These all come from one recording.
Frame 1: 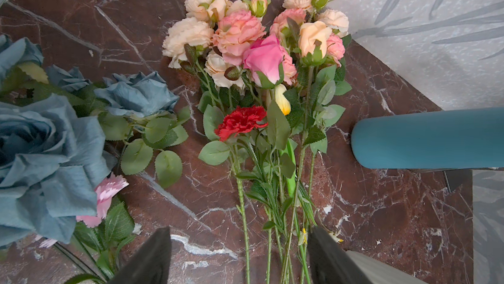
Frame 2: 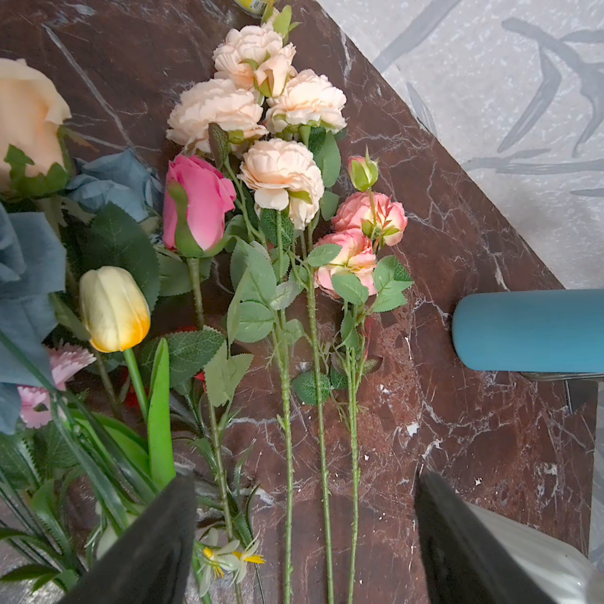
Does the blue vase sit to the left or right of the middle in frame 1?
right

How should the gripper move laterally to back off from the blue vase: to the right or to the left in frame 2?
left

